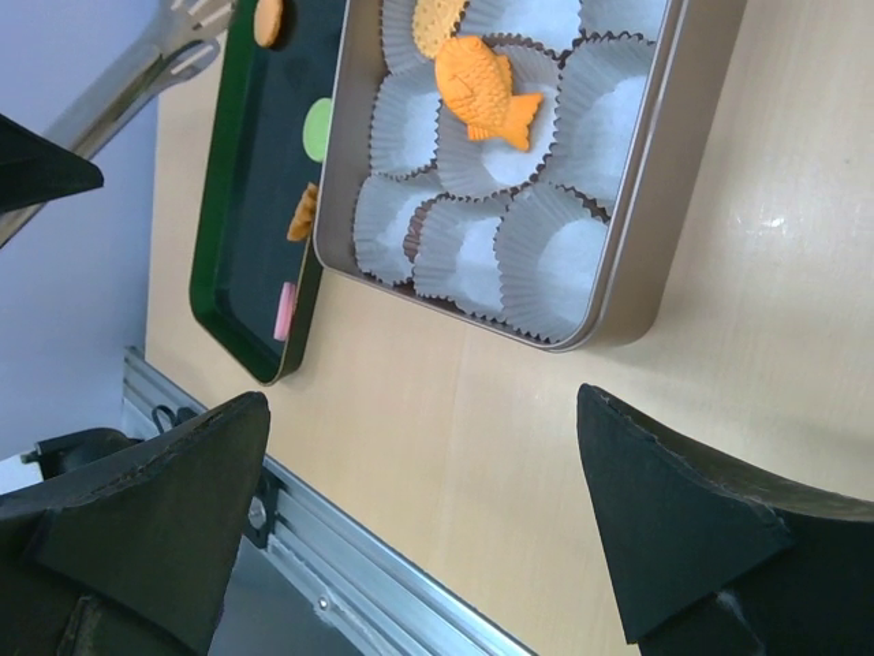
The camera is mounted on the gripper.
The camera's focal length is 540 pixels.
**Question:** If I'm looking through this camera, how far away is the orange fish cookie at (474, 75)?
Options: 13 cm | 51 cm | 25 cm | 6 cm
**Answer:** 25 cm

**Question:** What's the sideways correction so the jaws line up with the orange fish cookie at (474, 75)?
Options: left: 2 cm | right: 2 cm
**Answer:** right: 2 cm

